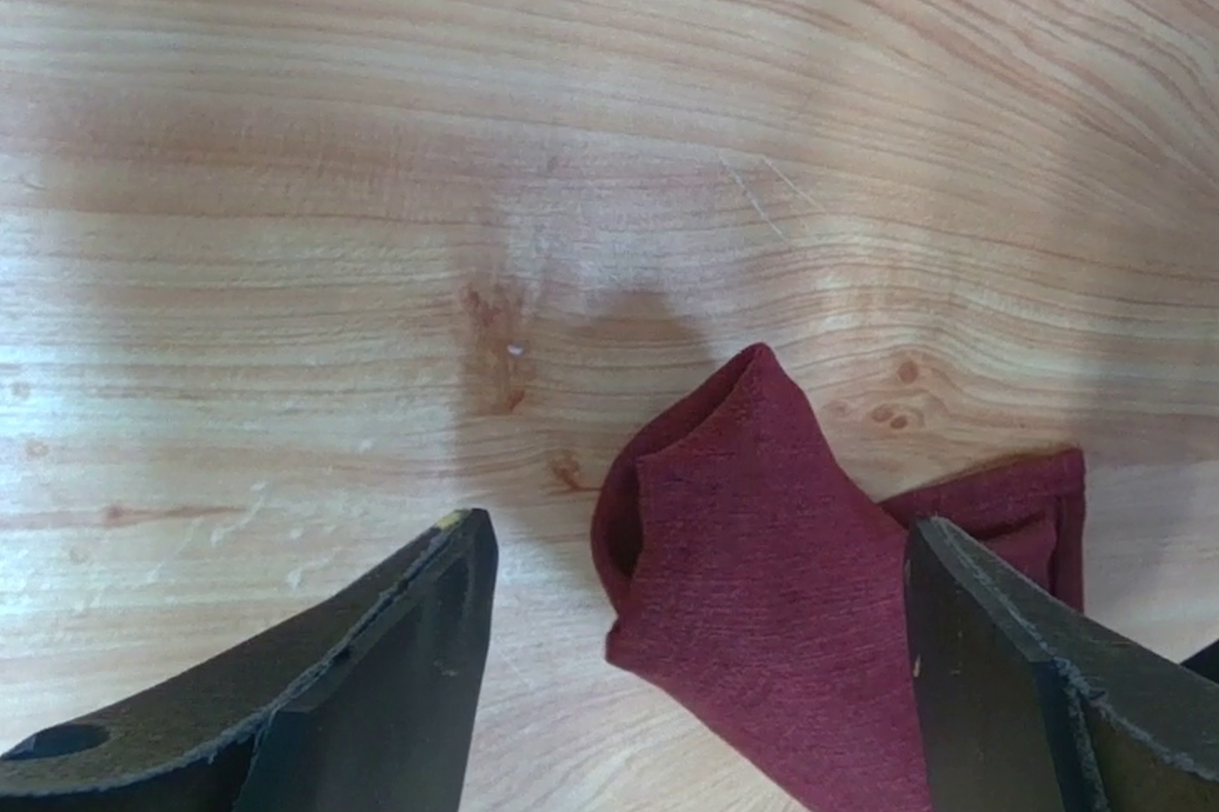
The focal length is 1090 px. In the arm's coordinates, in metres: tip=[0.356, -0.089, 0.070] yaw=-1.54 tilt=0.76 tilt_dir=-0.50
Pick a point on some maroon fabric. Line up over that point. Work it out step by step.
Maroon fabric: pixel (744, 541)
Going straight down, the gripper lands at: (559, 436)
Gap right in the image ≈ 0.025 m
Gap up in the image ≈ -0.015 m
Image right, in the arm's axes = (cos(yaw), sin(yaw)) = (cos(-1.54), sin(-1.54)) = (0.031, -1.000)
Image up, in the arm's axes = (-sin(yaw), cos(yaw)) = (1.000, 0.031)
Move = gap right × image right + gap up × image up = 0.025 × (0.031, -1.000) + (-0.015) × (1.000, 0.031) = (-0.014, -0.025) m
Target = tip + move = (0.356, -0.089) + (-0.014, -0.025) = (0.342, -0.114) m
Distance to move = √((-0.014)² + (-0.025)²) = 0.029 m
Lined up before the move (within 0.02 m)? 0.029 ≥ 0.02, so no
